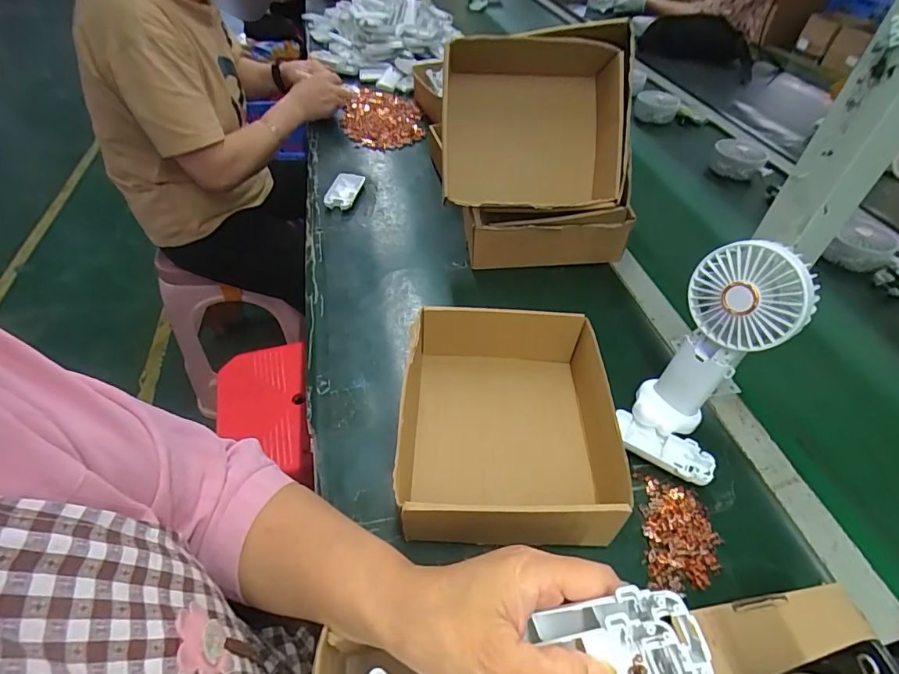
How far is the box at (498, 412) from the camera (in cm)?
42.6
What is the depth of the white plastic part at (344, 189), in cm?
76.8
